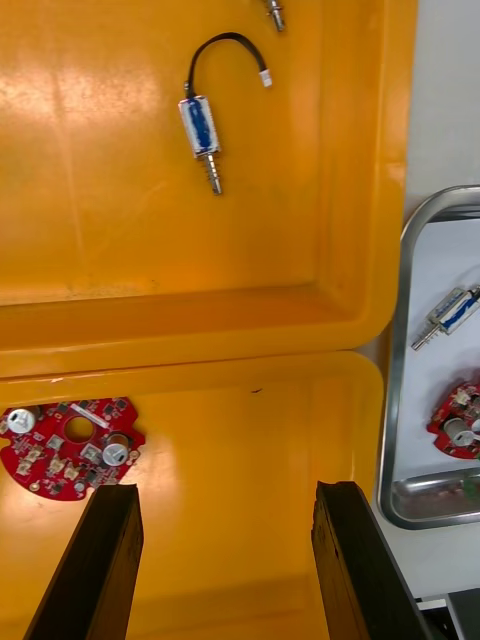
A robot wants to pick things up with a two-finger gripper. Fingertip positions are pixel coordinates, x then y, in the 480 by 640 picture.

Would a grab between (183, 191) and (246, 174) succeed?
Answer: Yes

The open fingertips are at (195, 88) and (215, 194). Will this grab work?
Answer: No

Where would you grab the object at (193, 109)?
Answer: [[163, 128], [230, 119]]

